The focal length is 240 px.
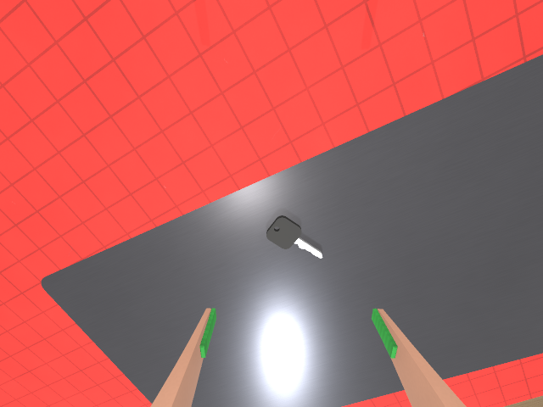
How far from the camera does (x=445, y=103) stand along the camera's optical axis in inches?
5.69

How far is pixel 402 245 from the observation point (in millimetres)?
178

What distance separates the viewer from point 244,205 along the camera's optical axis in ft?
0.56

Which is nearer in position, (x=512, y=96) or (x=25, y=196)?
(x=512, y=96)

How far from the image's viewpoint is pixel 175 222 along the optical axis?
17.5cm

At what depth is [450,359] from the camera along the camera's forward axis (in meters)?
0.22

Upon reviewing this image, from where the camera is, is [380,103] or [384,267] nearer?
[380,103]

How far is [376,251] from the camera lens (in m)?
0.18

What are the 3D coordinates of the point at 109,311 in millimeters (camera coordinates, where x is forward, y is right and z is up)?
(204, -138, -92)

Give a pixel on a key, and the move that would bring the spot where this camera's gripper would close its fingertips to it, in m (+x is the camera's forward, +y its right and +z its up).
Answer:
[288, 236], offset (0.062, 0.002, 0.027)

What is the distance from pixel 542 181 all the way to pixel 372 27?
15.2 centimetres

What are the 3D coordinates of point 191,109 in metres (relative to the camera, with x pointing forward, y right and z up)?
(0.148, -0.050, 0.058)

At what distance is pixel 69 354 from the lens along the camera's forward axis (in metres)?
0.22

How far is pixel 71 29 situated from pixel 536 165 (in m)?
0.30

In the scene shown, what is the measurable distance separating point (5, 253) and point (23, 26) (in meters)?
0.16

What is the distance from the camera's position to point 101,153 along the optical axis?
0.16m

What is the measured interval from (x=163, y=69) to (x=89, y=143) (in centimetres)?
7.0
